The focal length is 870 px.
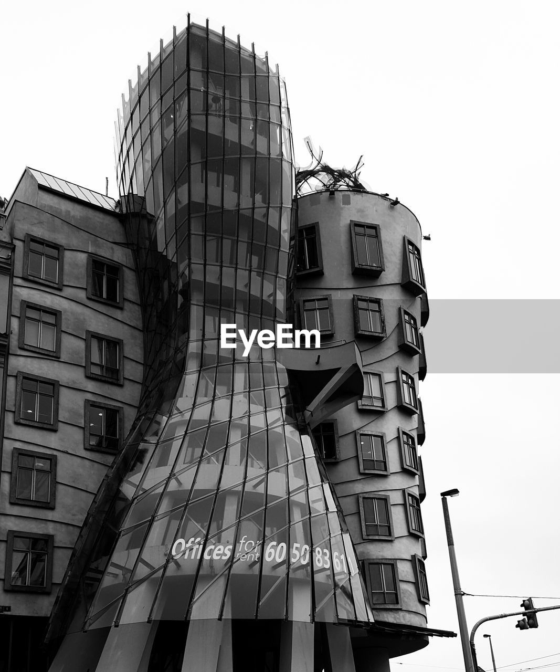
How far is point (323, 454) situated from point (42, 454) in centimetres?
1017

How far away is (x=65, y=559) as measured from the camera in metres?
28.0

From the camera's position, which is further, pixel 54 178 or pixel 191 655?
pixel 54 178

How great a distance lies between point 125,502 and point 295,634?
656 cm

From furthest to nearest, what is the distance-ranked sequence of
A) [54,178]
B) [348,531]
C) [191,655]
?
[54,178] > [348,531] > [191,655]

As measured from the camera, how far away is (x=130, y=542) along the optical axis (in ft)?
84.1

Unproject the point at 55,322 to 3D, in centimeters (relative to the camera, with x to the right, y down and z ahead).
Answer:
(-808, -48, 3133)

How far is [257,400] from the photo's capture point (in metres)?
29.3

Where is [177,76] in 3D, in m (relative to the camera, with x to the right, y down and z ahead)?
(-3.91, -9.86, 33.16)

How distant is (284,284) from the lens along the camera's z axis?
106 ft

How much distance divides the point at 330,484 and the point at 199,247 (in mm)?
9611

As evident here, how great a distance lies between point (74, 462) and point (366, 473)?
1048 centimetres

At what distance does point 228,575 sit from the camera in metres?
24.5

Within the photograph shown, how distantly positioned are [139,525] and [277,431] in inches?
216

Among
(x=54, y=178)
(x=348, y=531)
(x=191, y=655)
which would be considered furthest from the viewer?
(x=54, y=178)

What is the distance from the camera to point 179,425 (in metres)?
28.3

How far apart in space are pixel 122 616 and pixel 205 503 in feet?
13.1

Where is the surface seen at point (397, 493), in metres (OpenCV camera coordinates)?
(4.37, 5.86, 32.38)

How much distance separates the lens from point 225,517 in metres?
25.8

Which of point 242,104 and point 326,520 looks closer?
point 326,520

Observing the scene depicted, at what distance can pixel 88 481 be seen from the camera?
2970 cm

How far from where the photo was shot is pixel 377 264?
35188 millimetres

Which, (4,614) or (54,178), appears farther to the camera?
(54,178)
